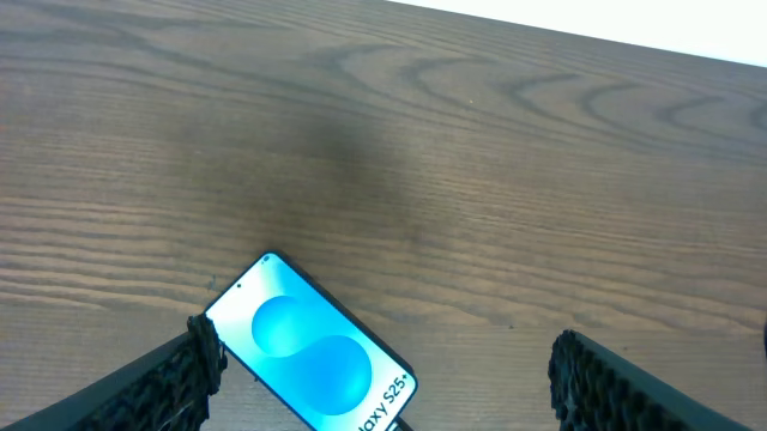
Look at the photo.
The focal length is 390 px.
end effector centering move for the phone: 0.044 meters to the left and 0.153 meters down
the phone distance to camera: 0.286 meters
